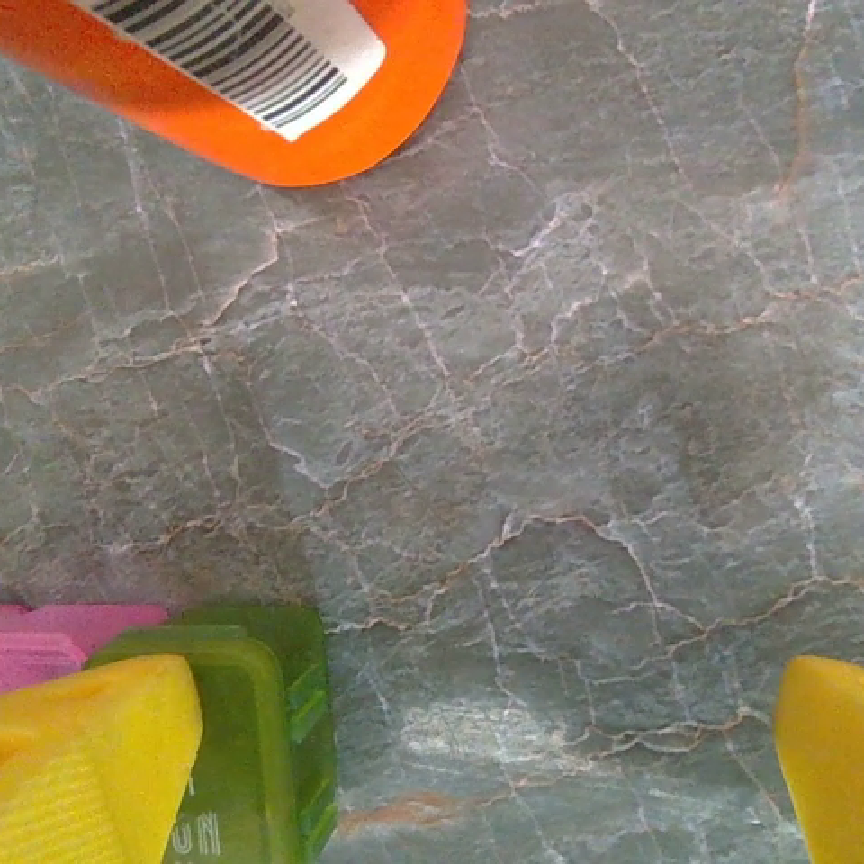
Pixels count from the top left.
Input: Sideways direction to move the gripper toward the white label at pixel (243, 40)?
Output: left
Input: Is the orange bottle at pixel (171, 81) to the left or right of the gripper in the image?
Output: left
